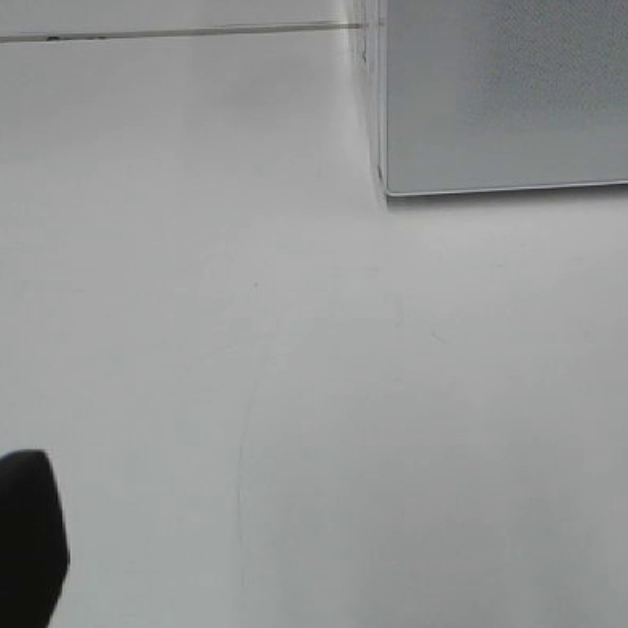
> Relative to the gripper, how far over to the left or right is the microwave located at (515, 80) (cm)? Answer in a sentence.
Lining my fingers up with the microwave takes a sideways move of 8.8cm to the right.
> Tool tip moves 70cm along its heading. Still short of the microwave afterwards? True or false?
False
